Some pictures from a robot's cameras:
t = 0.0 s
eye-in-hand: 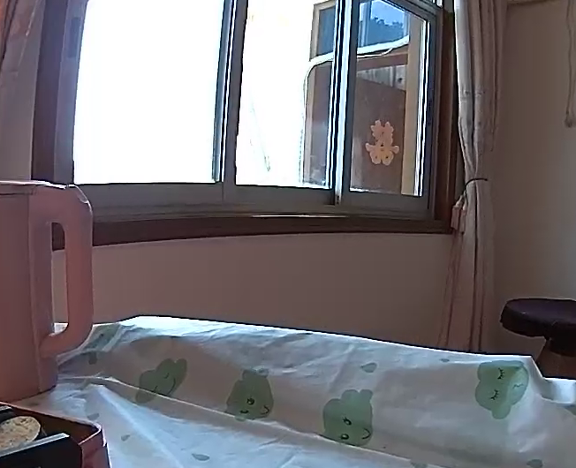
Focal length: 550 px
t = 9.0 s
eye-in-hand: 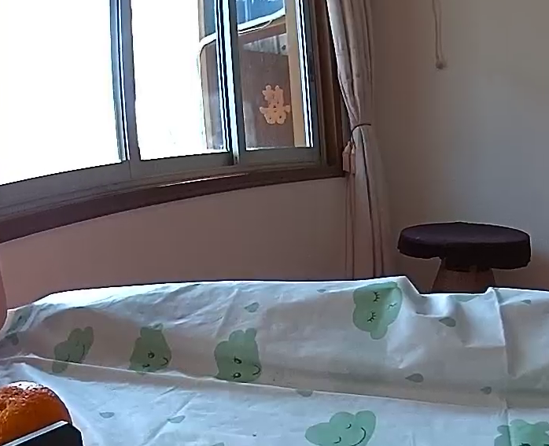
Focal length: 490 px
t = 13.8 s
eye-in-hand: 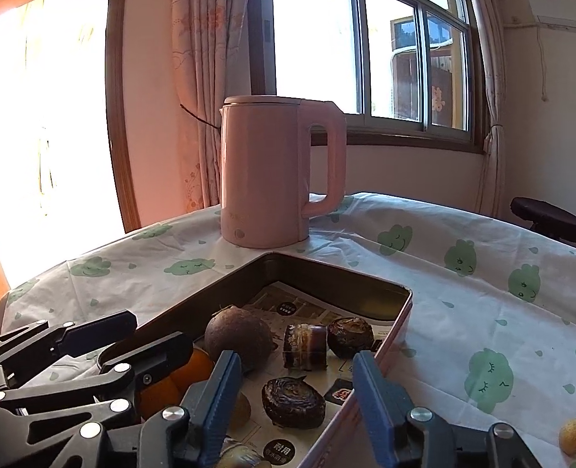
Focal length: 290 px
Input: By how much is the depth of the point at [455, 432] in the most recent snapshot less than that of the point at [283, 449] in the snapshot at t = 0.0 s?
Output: 0.33 meters
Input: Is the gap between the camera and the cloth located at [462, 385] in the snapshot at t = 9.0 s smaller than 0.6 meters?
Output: yes
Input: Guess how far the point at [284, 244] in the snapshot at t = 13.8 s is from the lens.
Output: 0.43 meters
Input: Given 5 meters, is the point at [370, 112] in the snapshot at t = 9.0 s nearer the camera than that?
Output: yes
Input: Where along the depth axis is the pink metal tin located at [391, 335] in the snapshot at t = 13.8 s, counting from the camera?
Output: 0.17 meters
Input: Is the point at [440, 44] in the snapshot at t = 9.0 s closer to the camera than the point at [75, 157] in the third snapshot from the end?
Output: no
